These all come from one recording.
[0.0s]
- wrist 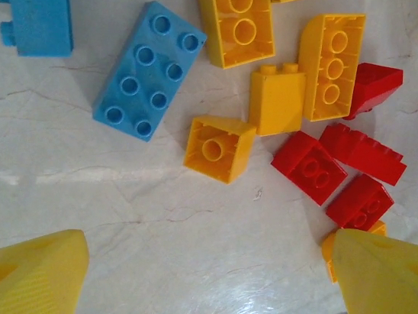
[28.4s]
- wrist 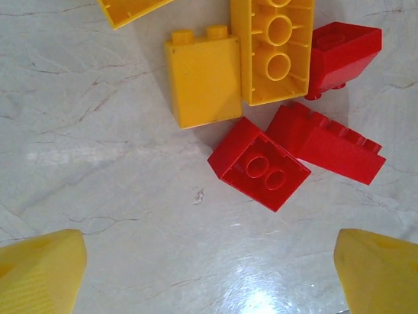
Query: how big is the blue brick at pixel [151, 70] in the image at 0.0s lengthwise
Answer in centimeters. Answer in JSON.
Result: {"estimate_cm": 6.2}
